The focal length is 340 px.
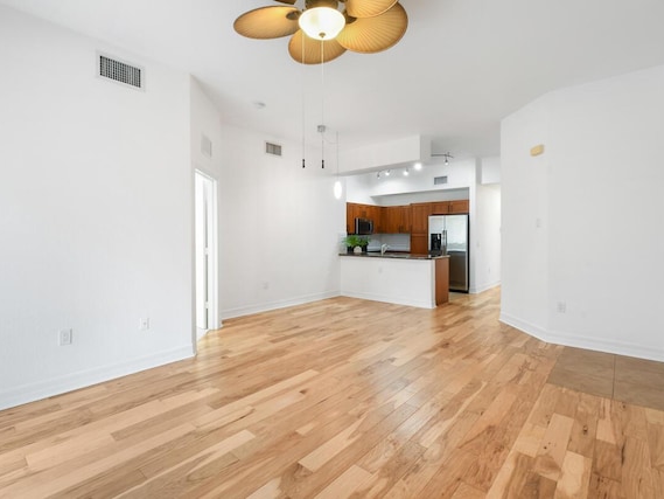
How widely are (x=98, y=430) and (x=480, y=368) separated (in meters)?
3.07

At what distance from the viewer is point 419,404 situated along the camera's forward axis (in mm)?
2490

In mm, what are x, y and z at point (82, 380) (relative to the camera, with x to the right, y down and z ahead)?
(-2086, 1090, 2812)

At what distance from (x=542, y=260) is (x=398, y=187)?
16.1ft

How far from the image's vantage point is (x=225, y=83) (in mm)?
3729

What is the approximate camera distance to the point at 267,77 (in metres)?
3.60

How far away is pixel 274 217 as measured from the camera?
5.81 metres

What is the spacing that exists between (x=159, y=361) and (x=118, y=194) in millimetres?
1624

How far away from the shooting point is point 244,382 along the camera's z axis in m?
2.91

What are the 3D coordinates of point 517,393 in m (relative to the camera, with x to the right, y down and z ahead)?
(1.47, 1.14, 2.68)

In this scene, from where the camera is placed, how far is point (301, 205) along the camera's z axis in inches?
248

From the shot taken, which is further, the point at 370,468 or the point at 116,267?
the point at 116,267

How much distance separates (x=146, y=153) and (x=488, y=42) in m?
3.25

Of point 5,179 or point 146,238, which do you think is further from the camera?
point 146,238

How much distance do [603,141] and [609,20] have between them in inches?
54.2

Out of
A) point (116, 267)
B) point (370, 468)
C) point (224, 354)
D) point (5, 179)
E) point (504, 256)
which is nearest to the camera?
point (370, 468)

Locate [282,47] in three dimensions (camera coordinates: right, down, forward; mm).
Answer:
(-440, -1804, 3012)

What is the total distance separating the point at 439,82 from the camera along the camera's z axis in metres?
3.69

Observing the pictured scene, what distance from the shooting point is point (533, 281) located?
4.22 m

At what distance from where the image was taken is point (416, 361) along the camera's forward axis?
3.36m

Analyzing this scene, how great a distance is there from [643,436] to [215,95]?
487 cm

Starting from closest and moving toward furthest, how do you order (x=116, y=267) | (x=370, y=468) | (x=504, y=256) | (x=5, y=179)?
(x=370, y=468), (x=5, y=179), (x=116, y=267), (x=504, y=256)

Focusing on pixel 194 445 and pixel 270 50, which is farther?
pixel 270 50
